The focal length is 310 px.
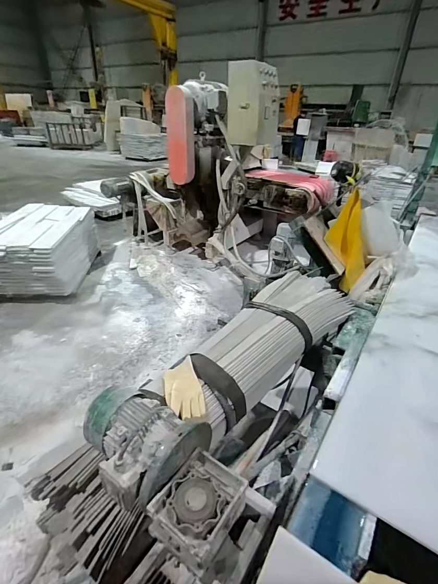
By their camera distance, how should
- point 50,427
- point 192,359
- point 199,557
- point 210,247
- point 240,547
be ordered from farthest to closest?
point 210,247 > point 50,427 > point 192,359 > point 240,547 > point 199,557

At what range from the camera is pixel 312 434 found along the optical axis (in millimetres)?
916

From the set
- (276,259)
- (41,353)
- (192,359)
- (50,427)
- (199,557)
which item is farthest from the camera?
(276,259)

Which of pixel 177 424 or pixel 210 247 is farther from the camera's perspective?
pixel 210 247

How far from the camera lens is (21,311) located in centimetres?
238.0

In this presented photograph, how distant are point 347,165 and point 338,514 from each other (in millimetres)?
2133

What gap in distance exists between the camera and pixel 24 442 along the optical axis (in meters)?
1.479

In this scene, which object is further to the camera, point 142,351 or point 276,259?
point 276,259

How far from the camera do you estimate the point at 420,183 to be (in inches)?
82.35

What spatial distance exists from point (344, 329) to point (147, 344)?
132.1 centimetres

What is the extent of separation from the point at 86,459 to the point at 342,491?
0.853m

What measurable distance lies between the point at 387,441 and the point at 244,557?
58.1 centimetres

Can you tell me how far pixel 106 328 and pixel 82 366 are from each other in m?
0.377

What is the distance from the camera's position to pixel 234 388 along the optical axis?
0.941m

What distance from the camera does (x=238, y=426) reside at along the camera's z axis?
1.209m

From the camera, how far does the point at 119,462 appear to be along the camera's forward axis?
57.3 centimetres

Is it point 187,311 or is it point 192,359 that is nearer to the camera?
point 192,359

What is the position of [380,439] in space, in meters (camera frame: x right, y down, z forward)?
(0.489, 0.448, 0.938)

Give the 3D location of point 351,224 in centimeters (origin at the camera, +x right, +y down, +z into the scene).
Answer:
(60.1, -30.6, 140.3)

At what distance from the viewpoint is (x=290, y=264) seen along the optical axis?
2.332 meters

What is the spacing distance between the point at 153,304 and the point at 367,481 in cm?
186.9

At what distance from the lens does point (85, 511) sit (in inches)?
27.81

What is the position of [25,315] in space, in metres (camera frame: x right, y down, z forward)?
(-1.457, 0.178, 2.329)
